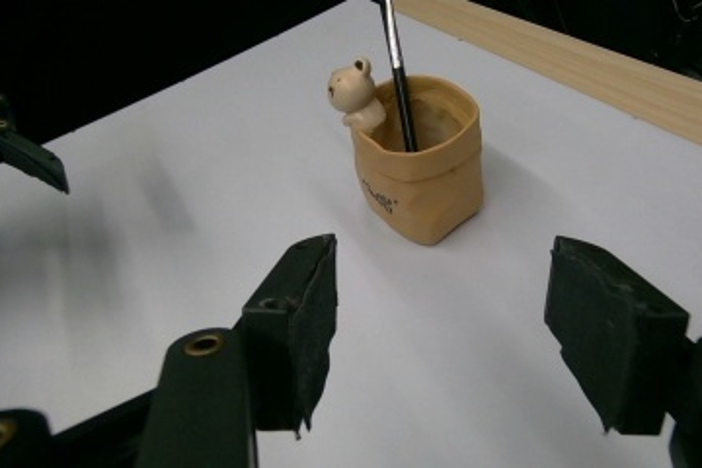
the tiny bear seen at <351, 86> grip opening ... 2.5 centimeters.
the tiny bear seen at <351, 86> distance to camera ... 22.6 centimeters.
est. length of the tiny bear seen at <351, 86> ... 3.6 centimeters.
